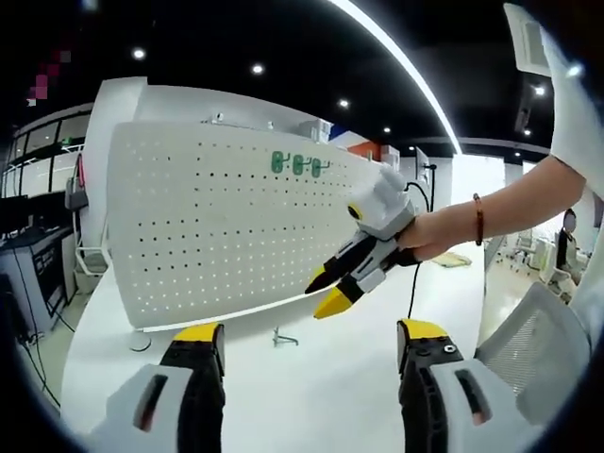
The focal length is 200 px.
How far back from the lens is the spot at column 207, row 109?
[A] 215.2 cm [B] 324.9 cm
[A]
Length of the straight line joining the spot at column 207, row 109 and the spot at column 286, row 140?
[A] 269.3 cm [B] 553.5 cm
[A]
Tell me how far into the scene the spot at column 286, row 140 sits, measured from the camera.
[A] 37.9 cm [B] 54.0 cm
[A]
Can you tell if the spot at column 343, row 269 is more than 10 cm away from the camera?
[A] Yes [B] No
[A]
